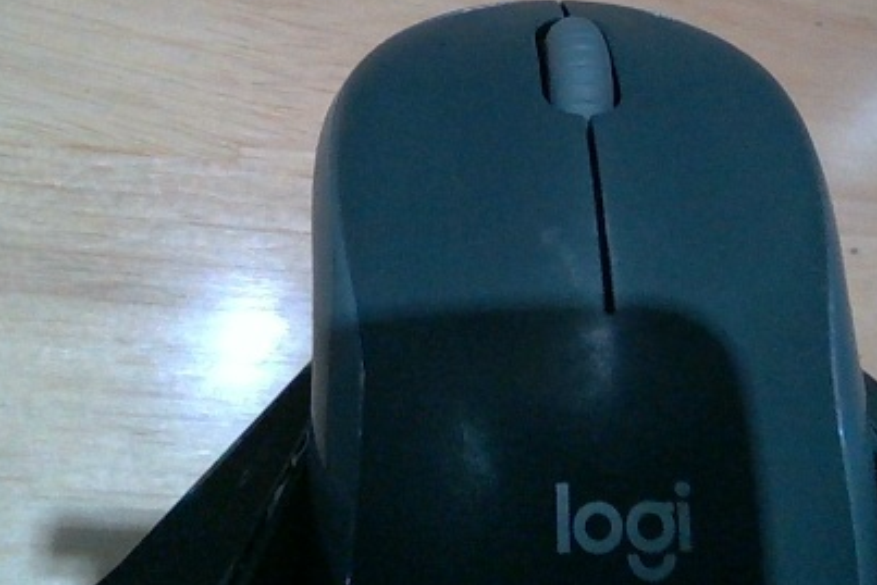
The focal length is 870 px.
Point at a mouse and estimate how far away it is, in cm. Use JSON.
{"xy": [593, 479], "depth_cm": 6.9}
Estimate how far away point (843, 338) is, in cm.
8.1
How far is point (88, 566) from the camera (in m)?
0.100
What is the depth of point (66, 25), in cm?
13.3
